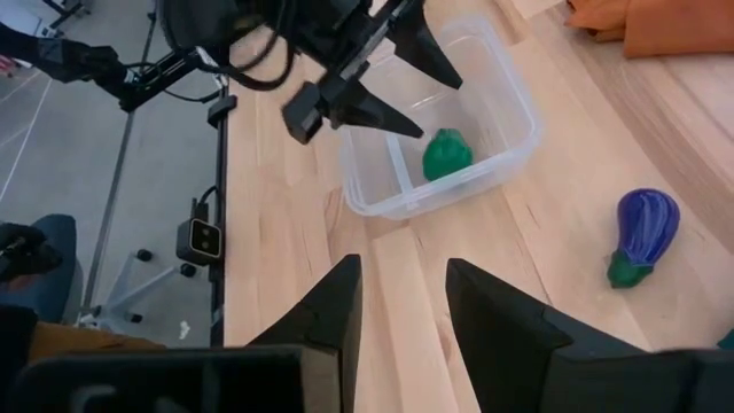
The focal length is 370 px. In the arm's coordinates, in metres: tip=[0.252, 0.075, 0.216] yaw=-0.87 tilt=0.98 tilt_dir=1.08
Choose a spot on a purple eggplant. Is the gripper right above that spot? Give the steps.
Purple eggplant: pixel (648, 212)
Where the gripper would land: (521, 365)
Error right in the picture ≈ 0.105 m
Error up in the picture ≈ 0.088 m
Picture right, in the arm's axes = (cos(yaw), sin(yaw)) = (cos(-0.87), sin(-0.87)) = (0.645, -0.764)
Picture up, in the arm's axes = (-sin(yaw), cos(yaw)) = (0.764, 0.645)
Move = error right * picture right + error up * picture up = 0.105 * (0.645, -0.764) + 0.088 * (0.764, 0.645) = (0.135, -0.023) m
Target = tip + move = (0.252, 0.075) + (0.135, -0.023) = (0.387, 0.052) m
Distance to move = sqrt(0.135^2 + (-0.023)^2) = 0.137 m
Lined up (within 0.02 m)? 0.137 >= 0.02, so no
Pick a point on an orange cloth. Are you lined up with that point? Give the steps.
Orange cloth: pixel (663, 26)
Where the gripper would land: (521, 365)
Error right in the picture ≈ 0.167 m
Error up in the picture ≈ 0.248 m
Picture right, in the arm's axes = (cos(yaw), sin(yaw)) = (cos(-0.87), sin(-0.87)) = (0.645, -0.764)
Picture up, in the arm's axes = (-sin(yaw), cos(yaw)) = (0.764, 0.645)
Move = error right * picture right + error up * picture up = 0.167 * (0.645, -0.764) + 0.248 * (0.764, 0.645) = (0.297, 0.032) m
Target = tip + move = (0.252, 0.075) + (0.297, 0.032) = (0.549, 0.107) m
Distance to move = sqrt(0.297^2 + 0.032^2) = 0.299 m
Lined up (within 0.02 m)? 0.299 >= 0.02, so no
